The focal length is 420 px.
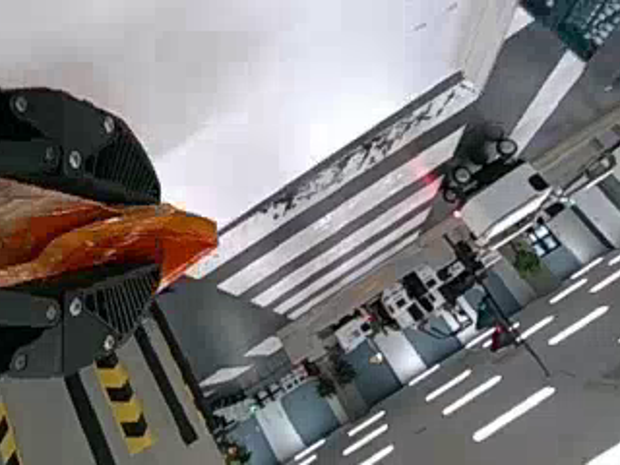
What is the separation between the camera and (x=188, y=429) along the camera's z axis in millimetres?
2046

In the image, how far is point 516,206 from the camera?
3.959m

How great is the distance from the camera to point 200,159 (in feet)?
1.337

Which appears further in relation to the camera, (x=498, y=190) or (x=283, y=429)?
(x=283, y=429)

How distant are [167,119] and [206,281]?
2.705 meters

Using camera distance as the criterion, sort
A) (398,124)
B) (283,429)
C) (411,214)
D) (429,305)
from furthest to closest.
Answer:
(283,429), (429,305), (411,214), (398,124)

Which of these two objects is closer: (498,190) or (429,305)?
(498,190)

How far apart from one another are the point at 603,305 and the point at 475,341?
506.1 cm

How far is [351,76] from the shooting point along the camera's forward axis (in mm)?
439

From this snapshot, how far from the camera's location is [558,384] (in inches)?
221.25

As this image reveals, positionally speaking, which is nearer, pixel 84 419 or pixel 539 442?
pixel 84 419

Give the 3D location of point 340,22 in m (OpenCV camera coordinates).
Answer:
(0.025, -0.180, 0.358)

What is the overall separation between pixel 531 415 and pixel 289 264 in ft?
12.359

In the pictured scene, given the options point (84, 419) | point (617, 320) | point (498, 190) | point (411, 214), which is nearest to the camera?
point (84, 419)

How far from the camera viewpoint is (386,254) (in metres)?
6.135

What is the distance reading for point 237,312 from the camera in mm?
4095

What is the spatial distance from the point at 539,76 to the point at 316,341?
5.706 m

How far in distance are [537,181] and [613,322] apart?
420.9cm

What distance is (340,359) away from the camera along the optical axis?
42.340ft

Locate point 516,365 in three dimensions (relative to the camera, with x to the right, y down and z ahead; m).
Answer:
(3.739, 2.413, 7.763)

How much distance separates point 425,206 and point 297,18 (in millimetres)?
4690

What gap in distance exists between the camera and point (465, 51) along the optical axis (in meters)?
0.525

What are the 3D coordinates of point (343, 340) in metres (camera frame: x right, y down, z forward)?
(0.698, 2.245, 8.828)
